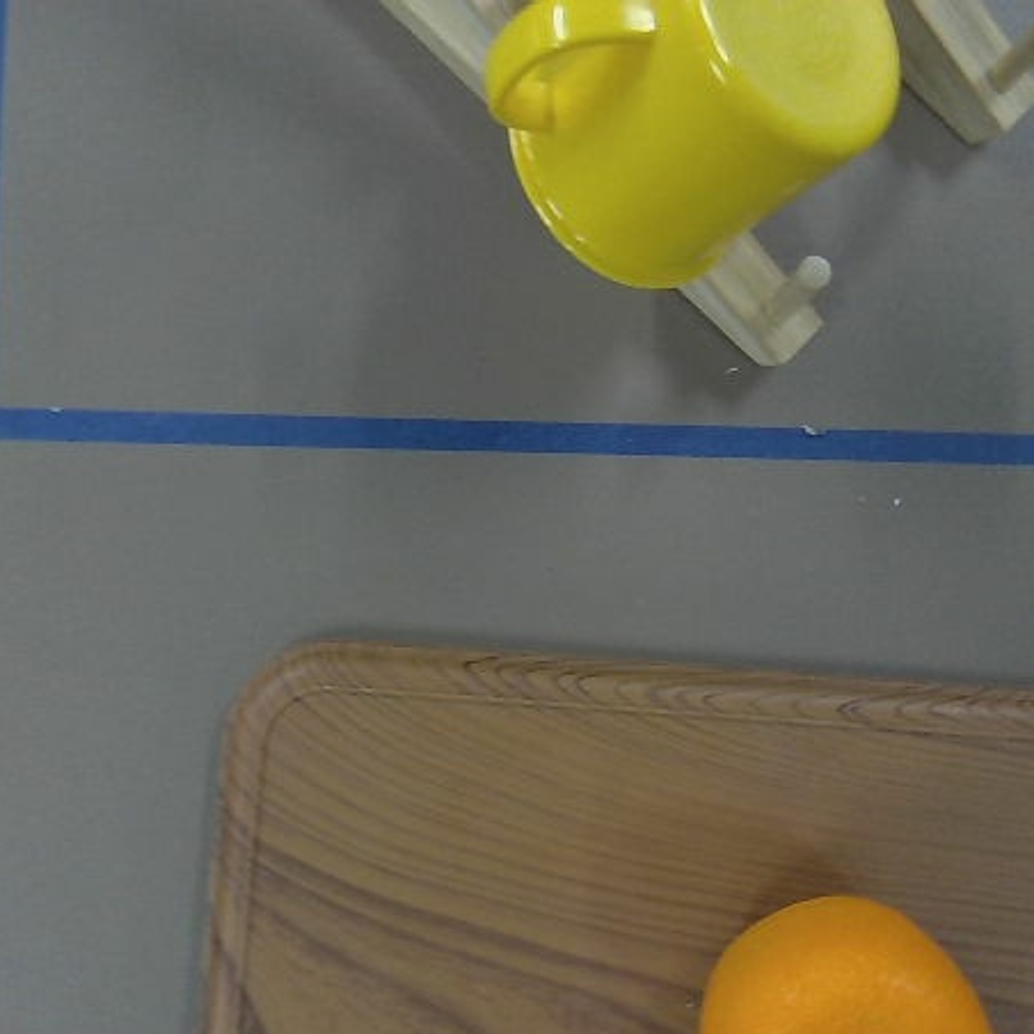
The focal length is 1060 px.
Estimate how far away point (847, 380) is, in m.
0.342
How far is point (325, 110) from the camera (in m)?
0.339
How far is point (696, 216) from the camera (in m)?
0.258
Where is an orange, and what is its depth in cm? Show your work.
Position in the image: (847, 1003)
Edge pixels: (703, 996), (977, 996)
Size in the image = 977 - 703 = 274 px
Real size: about 7.3 cm
Distance from the camera = focal length * real size / size in the image = 1060 * 7.3 / 274 = 28.2 cm
